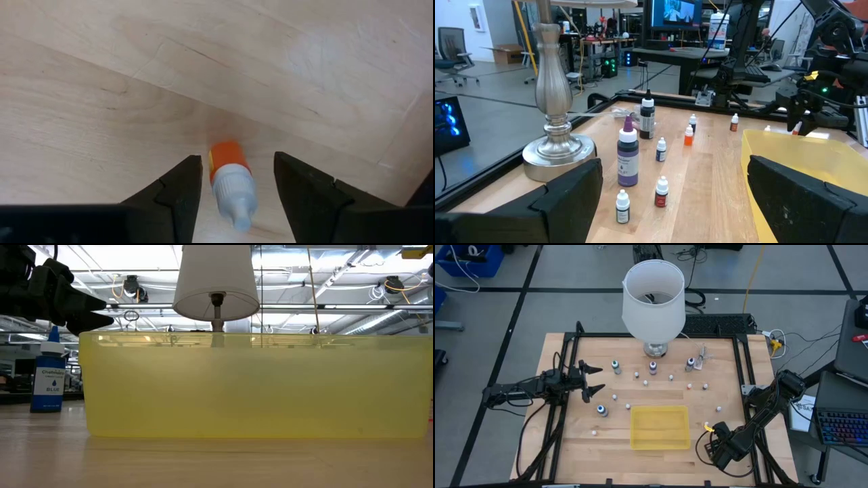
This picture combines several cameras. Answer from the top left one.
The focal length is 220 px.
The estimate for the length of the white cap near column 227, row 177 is 26 mm.
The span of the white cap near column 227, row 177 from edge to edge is 15 mm.
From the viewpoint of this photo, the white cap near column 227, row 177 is 90 mm away.
